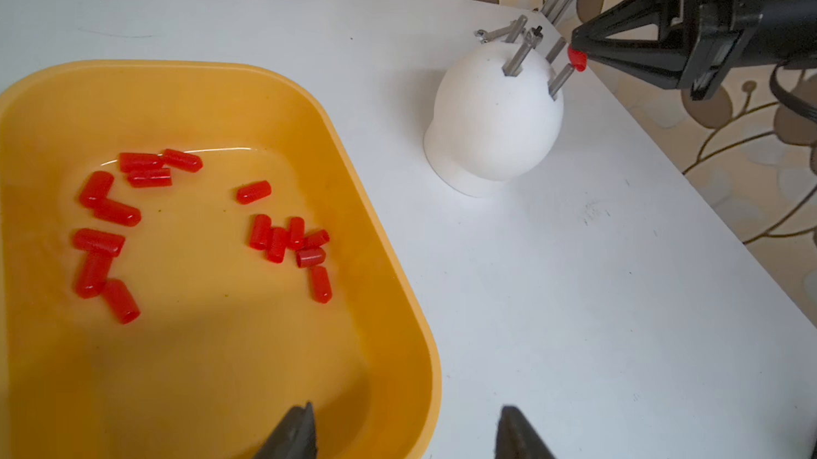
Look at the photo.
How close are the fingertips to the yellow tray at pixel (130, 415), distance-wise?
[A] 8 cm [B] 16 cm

B

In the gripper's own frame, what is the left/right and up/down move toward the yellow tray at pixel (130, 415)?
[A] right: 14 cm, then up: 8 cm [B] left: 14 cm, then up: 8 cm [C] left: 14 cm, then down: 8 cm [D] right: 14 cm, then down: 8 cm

C

